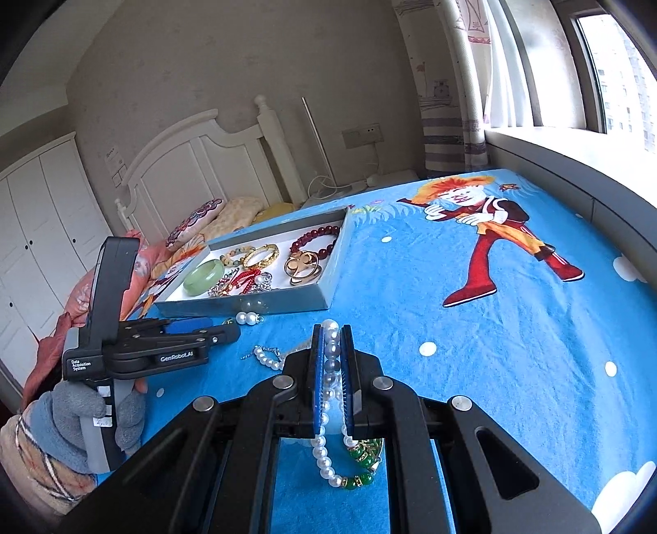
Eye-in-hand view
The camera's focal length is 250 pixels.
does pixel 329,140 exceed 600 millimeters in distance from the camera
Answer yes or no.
yes
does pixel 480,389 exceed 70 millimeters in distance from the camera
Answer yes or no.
yes
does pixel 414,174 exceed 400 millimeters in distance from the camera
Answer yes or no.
yes
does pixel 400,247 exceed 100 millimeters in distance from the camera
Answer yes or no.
yes
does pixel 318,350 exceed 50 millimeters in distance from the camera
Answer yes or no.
yes
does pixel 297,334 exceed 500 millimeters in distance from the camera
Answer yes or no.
no
